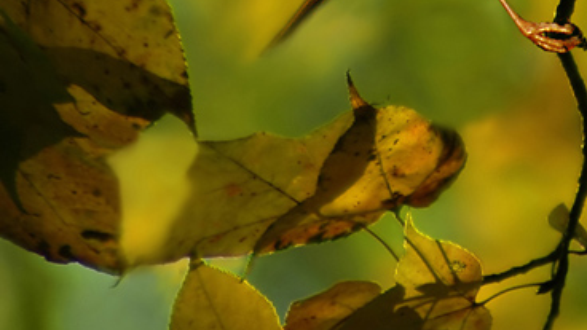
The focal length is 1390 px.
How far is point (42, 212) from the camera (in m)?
0.274
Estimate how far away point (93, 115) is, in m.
0.272
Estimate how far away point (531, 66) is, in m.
0.400
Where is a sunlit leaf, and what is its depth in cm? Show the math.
Pixel: (313, 184)
Opposite edges: (157, 251), (460, 142)
Apparent size = sqrt((460 - 157)**2 + (251 - 142)**2) = 322 px
Physical size ~ 6.4 cm
Depth = focal length * physical size / apparent size = 1390 * 6.4 / 322 = 27.6 cm
